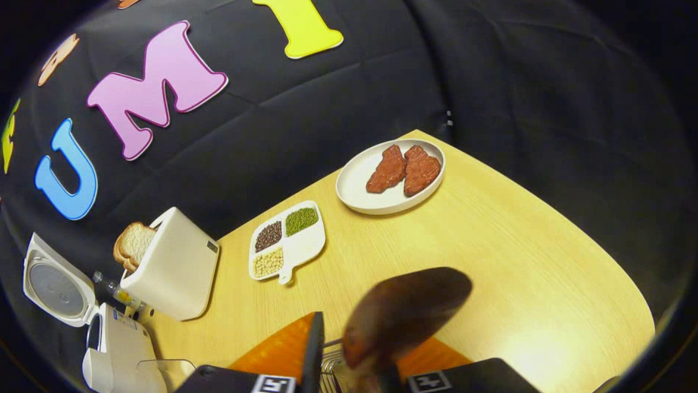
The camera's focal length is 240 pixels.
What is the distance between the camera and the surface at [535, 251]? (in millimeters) about 193 mm
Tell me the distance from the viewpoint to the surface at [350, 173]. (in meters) about 0.464 m
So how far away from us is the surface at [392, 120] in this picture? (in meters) about 0.671 m
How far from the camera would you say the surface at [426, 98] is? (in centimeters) about 67.6 cm
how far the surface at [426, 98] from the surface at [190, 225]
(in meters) about 0.763 m
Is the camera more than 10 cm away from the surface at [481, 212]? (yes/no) yes
